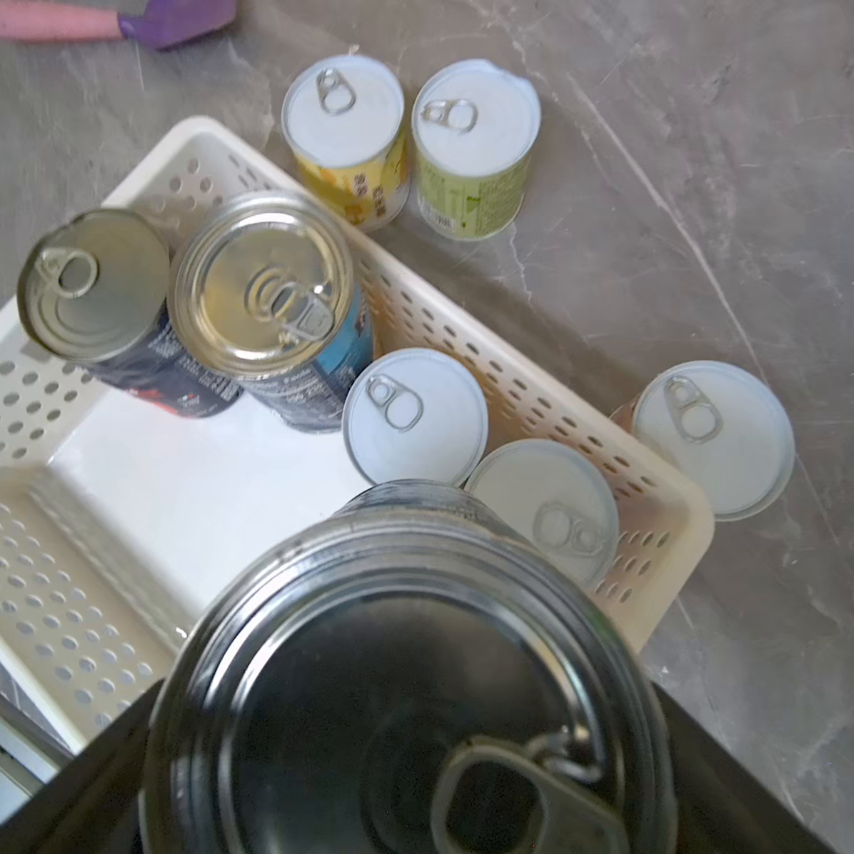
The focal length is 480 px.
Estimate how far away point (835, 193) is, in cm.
32.8
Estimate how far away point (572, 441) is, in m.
0.25
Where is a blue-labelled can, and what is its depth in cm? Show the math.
Position in the image: (265, 298)
Edges: (233, 378), (340, 228)
Apparent size = √((340 − 233)² + (378 − 228)²) = 184 px
True size ≈ 8.0 cm
Depth = focal length × true size / apparent size = 480 × 8.0 / 184 = 20.9 cm
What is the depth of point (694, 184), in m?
0.34
